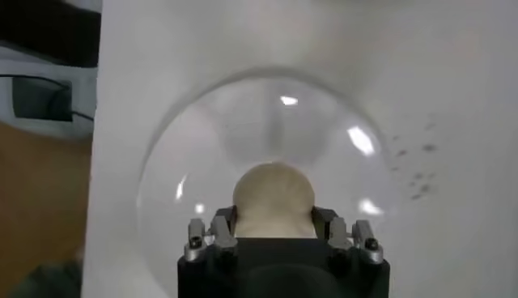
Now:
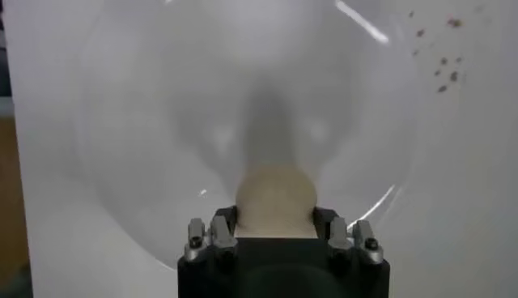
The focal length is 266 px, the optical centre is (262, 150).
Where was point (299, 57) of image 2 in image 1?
[303, 165]
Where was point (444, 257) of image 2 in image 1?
out of view
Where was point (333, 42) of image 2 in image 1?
[329, 157]
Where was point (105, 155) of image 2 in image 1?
[151, 224]
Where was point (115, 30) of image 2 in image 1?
[173, 136]
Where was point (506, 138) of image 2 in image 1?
[455, 241]
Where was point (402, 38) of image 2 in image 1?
[382, 158]
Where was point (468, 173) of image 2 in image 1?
[423, 265]
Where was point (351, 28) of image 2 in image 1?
[344, 149]
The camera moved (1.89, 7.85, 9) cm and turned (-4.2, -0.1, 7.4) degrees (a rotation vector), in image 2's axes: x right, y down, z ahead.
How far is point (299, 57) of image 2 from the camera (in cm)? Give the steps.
Match in image 1: (303, 165)
Lens distortion: small
With the camera's turn undone = (303, 165) rotated by (4.2, 0.1, -7.4) degrees = (304, 140)
Disparity in y = 140 − 57 = 83 px
Pixels from centre = 140 − 150 = -10 px
Depth = (focal length × move down − pixels from centre × move ahead) / disparity = (266 × 7.85 − (-10) × 9) / 83 = (2088.1 − (-90)) / 83 = 2178.1 / 83 = 26.2 cm
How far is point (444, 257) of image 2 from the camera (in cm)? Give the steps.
Match in image 1: out of view, so can't triangulate
Depth by eye ≈ 29.4 cm
